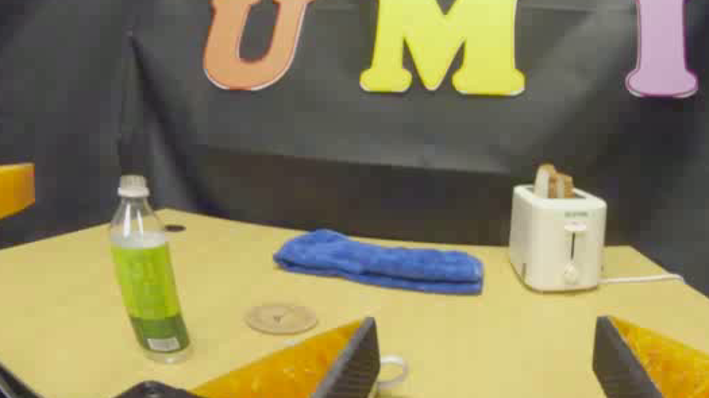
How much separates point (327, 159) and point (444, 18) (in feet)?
1.45

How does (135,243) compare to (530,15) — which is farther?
(530,15)

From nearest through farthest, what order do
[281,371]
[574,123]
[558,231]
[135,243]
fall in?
[281,371], [135,243], [558,231], [574,123]

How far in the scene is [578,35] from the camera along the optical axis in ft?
2.40

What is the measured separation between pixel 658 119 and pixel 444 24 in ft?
1.68

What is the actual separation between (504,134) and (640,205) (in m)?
0.34

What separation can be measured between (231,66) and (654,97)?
3.307 feet

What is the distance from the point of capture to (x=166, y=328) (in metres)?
0.40

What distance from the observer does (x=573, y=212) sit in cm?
57.3

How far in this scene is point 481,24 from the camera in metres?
0.82

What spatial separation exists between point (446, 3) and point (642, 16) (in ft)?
1.41

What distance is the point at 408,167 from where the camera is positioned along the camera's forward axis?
2.979 ft

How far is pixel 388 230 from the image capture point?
3.116 ft

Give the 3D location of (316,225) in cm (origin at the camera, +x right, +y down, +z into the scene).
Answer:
(-9.0, 7.2, 100.8)

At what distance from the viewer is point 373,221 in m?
0.96

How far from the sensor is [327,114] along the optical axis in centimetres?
96.7

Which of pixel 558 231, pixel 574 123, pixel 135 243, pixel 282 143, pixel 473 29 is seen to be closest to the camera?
pixel 135 243

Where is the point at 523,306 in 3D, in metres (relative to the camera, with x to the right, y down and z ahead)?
(0.230, 0.184, 0.572)

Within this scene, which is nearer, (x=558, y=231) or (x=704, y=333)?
(x=704, y=333)

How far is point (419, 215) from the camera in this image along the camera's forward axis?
3.014 feet

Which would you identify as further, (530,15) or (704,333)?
(530,15)

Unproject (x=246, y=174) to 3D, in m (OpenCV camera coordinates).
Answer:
(-0.273, -0.059, 1.058)

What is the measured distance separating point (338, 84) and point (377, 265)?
491 mm
